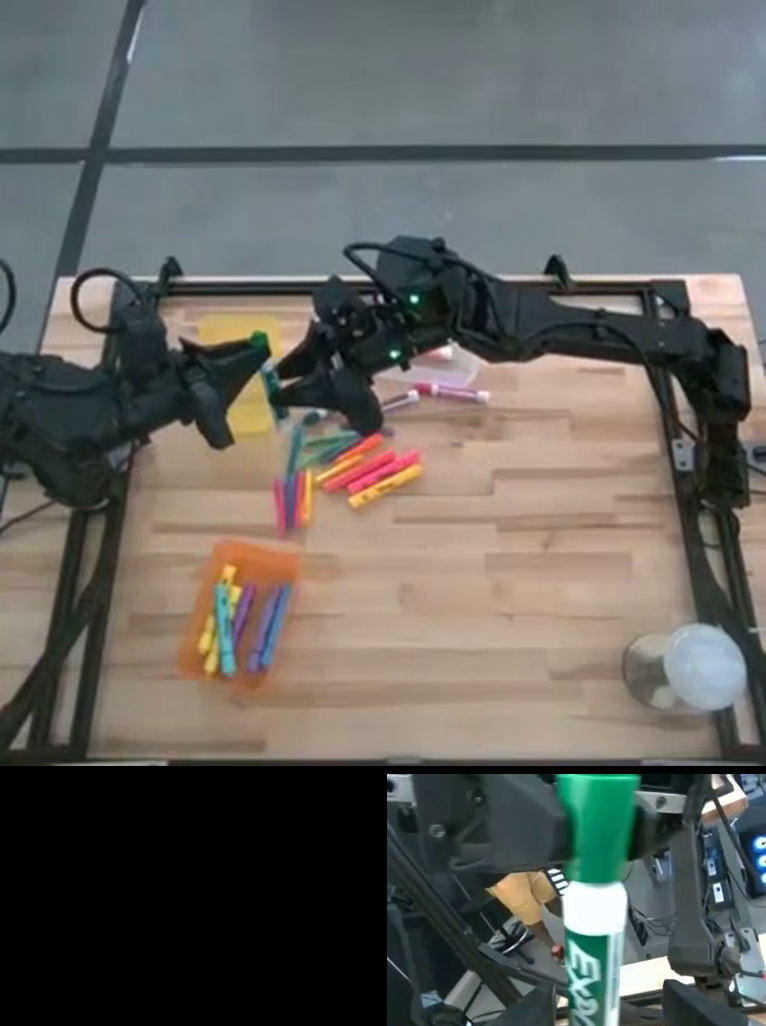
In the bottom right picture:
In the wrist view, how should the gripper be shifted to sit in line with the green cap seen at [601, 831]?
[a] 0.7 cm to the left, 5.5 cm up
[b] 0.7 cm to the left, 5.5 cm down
a

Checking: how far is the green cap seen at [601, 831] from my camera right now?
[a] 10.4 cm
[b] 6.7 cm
b

